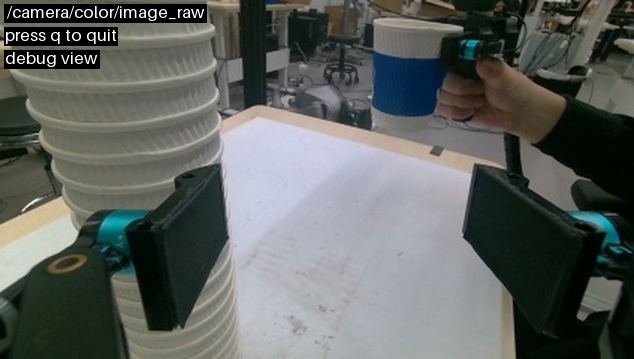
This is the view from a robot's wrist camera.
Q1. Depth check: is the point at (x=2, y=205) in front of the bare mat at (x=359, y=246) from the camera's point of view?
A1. No

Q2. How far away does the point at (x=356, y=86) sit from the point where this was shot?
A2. ~3298 millimetres

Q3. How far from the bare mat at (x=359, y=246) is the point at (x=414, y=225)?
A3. ~93 millimetres

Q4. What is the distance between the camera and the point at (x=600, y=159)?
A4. ~373 millimetres

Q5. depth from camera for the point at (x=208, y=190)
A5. ~91 millimetres

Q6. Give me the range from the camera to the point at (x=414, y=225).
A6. ~439 millimetres

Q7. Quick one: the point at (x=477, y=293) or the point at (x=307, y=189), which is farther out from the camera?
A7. The point at (x=307, y=189)

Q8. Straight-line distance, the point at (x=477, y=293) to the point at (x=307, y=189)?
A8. ~263 millimetres

